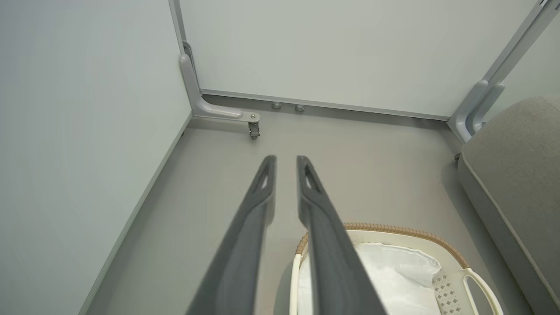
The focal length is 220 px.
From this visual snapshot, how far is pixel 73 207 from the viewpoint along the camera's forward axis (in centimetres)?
28.2

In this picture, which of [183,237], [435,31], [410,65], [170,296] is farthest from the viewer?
[410,65]

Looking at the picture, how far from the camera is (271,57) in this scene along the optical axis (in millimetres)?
653

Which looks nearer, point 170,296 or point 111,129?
point 111,129

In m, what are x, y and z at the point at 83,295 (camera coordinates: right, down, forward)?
(-0.312, 0.229, 0.312)

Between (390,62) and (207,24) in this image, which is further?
(390,62)

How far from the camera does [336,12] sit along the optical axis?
1.838 feet

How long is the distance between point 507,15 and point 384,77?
341 millimetres

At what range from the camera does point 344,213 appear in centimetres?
55.9

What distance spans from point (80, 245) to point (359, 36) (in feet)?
2.482

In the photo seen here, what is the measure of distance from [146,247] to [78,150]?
27.7 cm

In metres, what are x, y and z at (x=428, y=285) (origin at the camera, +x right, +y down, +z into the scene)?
(0.282, 0.261, 0.398)

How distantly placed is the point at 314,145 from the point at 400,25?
414 mm

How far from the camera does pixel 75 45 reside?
256mm

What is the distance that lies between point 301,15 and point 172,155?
53.9cm

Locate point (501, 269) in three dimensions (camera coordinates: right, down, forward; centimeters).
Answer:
(53.6, 29.4, 49.0)

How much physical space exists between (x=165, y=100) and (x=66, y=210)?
297mm

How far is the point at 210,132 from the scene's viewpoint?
0.720 meters

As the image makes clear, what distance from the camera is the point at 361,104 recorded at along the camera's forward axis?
0.766 meters

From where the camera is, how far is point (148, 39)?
1.329 ft

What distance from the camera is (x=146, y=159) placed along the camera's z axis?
44.7 centimetres

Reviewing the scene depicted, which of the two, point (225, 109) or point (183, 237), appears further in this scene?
point (225, 109)

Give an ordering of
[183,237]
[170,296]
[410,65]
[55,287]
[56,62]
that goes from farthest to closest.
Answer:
1. [410,65]
2. [183,237]
3. [170,296]
4. [55,287]
5. [56,62]
